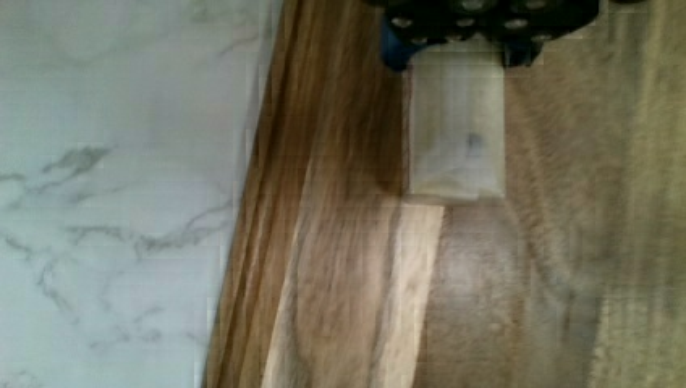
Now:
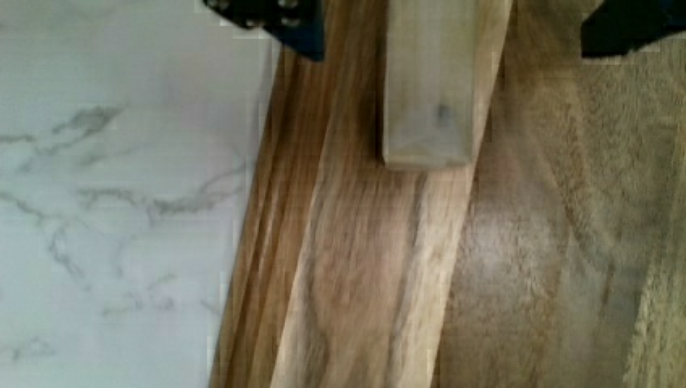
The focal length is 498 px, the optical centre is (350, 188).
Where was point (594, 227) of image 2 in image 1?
[554, 260]
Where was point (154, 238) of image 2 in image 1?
[141, 273]
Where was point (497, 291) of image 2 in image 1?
[467, 320]
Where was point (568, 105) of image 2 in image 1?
[526, 150]
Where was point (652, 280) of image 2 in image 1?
[608, 308]
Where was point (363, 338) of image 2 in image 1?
[342, 367]
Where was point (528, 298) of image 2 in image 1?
[495, 326]
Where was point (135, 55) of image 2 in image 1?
[123, 98]
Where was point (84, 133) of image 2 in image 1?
[73, 172]
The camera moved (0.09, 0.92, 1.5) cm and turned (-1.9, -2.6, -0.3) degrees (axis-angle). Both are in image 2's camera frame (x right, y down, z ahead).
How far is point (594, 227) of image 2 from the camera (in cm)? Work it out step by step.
In image 1: (554, 260)
Lens distortion: small
With the camera's turn undone = (554, 260) rotated by (1.9, 2.6, 0.3) degrees = (580, 246)
Shift in y = 246 - 227 = 19 px
Pixels from centre = 246 - 188 = 58 px
Depth = (focal length * move down - pixels from centre * move ahead) / shift = (498 * 0.92 - 58 * 1.5) / 19 = (458.16 - 87) / 19 = 371.16 / 19 = 19.5 cm
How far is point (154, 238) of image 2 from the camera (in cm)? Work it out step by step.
In image 1: (141, 273)
Lens distortion: small
With the camera's turn undone = (141, 273) rotated by (1.9, 2.6, 0.3) degrees = (168, 254)
Shift in y = 254 - 238 = 16 px
Pixels from centre = 254 - 188 = 66 px
Depth = (focal length * move down - pixels from centre * move ahead) / shift = (498 * 0.92 - 66 * 1.5) / 16 = (458.16 - 99) / 16 = 359.16 / 16 = 22.4 cm
